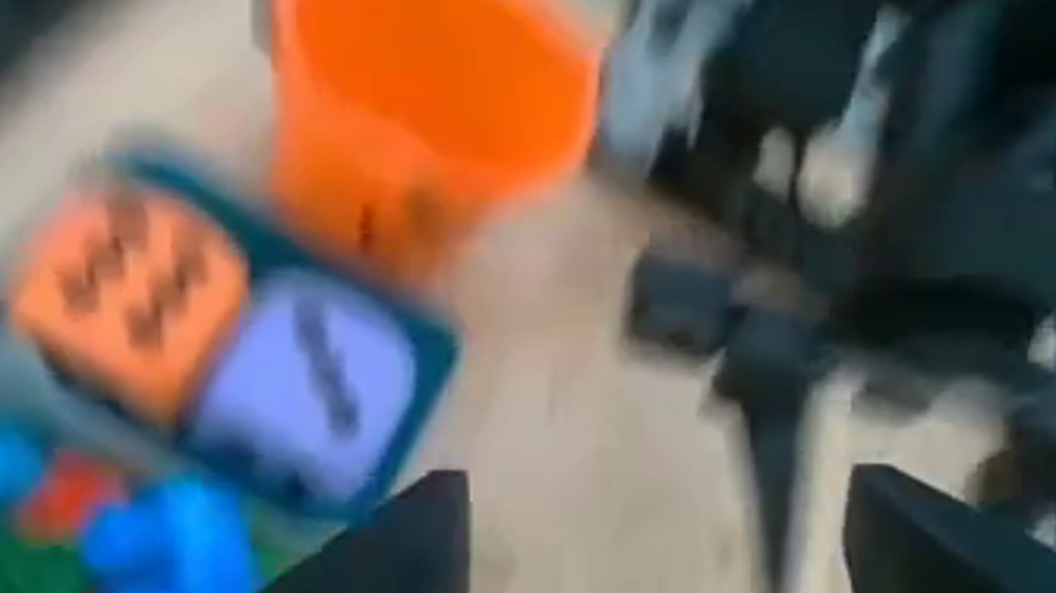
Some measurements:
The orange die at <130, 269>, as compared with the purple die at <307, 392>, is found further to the left in the image.
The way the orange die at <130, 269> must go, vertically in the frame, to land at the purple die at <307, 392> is down.
